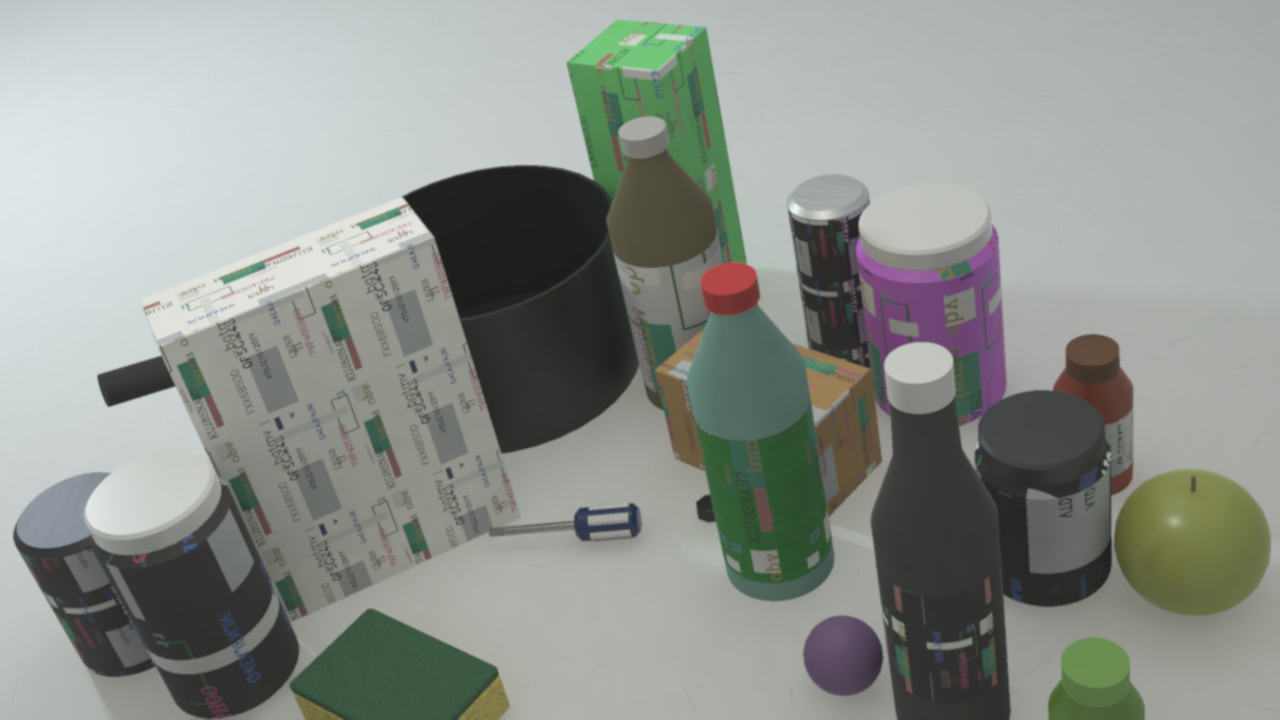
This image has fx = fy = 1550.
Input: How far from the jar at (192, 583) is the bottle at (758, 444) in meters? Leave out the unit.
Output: 0.318
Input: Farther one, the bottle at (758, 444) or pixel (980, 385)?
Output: pixel (980, 385)
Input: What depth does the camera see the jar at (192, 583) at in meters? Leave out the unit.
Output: 0.844
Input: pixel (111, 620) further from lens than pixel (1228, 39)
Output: no
